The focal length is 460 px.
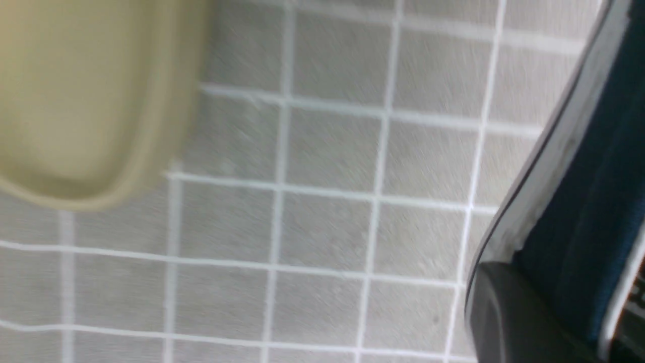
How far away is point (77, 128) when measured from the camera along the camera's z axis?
18.5 centimetres

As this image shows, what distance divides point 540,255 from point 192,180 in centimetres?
15.9

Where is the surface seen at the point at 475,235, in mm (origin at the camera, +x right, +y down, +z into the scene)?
(77, 25, 231)

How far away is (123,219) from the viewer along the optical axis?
0.703 feet

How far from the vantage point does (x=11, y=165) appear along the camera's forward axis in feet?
0.600

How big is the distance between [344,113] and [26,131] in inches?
5.20

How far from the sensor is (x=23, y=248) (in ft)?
0.702

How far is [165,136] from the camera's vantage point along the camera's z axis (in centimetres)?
20.0

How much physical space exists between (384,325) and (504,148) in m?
0.108

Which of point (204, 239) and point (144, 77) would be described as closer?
point (144, 77)

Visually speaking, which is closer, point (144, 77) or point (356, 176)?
point (144, 77)

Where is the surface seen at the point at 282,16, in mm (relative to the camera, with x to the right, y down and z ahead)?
(-17, -73, 197)

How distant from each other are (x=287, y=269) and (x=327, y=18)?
0.392 feet

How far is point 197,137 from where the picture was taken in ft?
0.682

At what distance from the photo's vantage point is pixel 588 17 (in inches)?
8.21

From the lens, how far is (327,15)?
0.651 ft

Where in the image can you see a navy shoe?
(591, 187)
